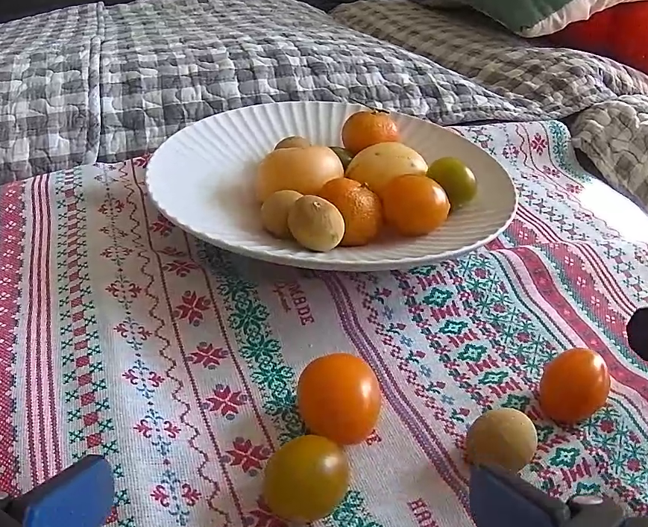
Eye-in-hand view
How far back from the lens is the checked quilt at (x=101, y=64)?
16.7 inches.
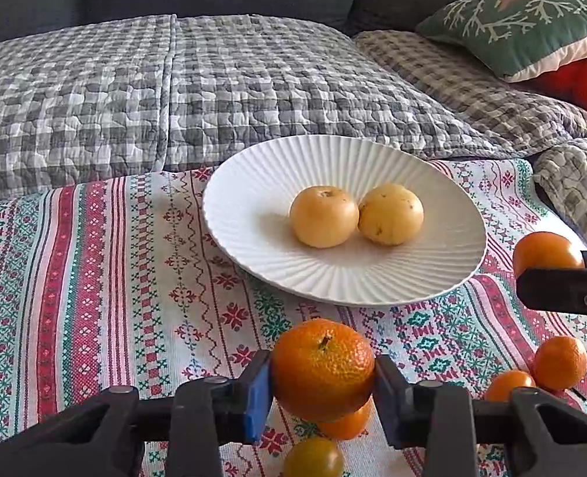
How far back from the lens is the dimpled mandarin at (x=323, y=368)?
5.1 inches.
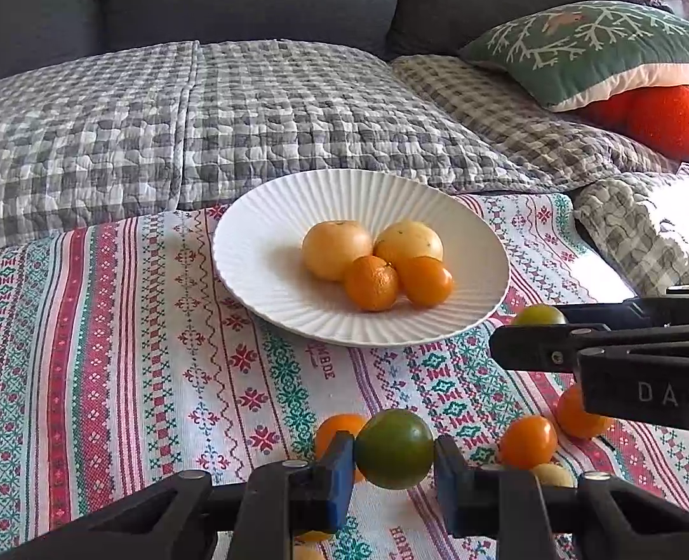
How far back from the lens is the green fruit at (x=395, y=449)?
5.7 inches.
